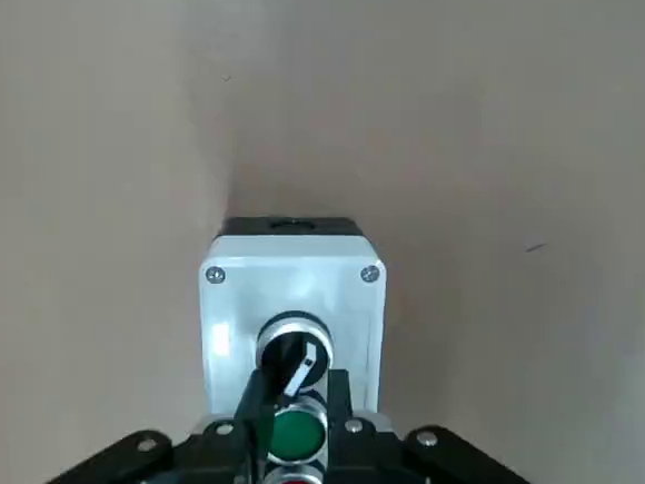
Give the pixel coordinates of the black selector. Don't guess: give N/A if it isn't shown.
(296, 358)
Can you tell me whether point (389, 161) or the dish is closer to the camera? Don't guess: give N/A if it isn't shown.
N/A
